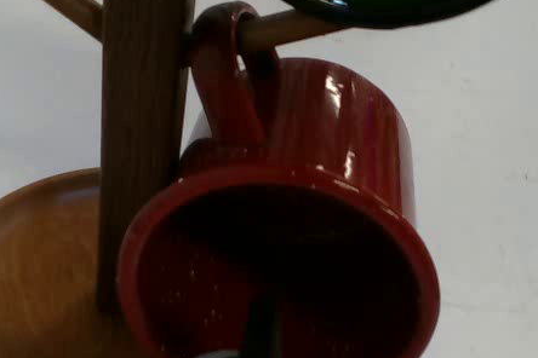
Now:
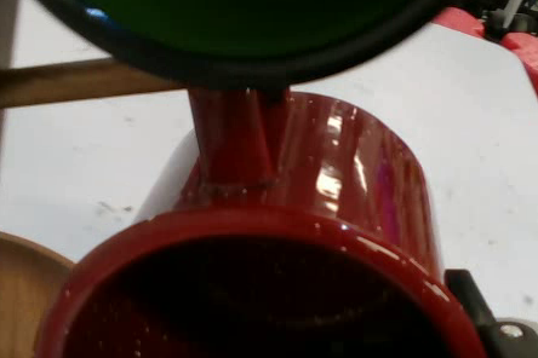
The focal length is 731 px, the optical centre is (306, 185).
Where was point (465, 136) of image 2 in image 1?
out of view
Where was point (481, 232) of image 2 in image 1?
out of view
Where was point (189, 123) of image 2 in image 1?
hidden
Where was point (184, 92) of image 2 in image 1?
hidden
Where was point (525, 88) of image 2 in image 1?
out of view
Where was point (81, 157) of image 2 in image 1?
hidden
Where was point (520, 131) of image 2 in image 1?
out of view
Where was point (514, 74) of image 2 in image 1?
out of view
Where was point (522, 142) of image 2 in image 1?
out of view
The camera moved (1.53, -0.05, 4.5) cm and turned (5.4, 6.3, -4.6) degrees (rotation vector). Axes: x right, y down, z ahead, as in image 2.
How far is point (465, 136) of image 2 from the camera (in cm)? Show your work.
Same point in image 1: out of view, so can't triangulate
Depth by eye: about 56.5 cm
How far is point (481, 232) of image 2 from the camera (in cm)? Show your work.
Same point in image 1: out of view, so can't triangulate
Depth by eye: about 46.2 cm
